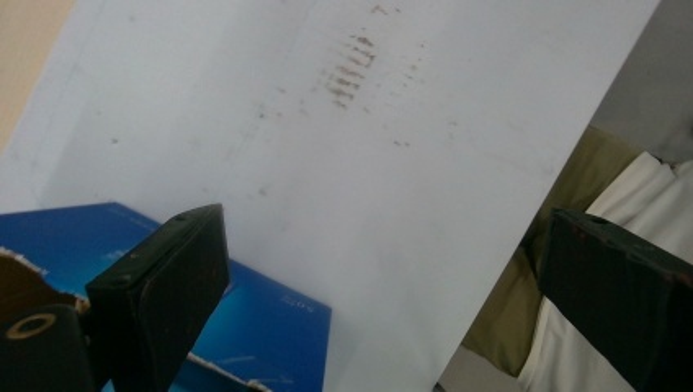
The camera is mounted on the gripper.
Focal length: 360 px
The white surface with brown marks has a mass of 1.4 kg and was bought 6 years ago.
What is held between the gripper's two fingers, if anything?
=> Nothing appears to be held between the fingers, which are wide open.
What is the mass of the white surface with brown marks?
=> Its mass is 1.4 kg.
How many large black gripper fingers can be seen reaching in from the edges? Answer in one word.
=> Two
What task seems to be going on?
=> A gripper seems to be moving over a white surface, possibly to handle something there.
Order pixel (98,320) and the white sheet at (393,147) by distance to the camera: which is closest?
=> pixel (98,320)
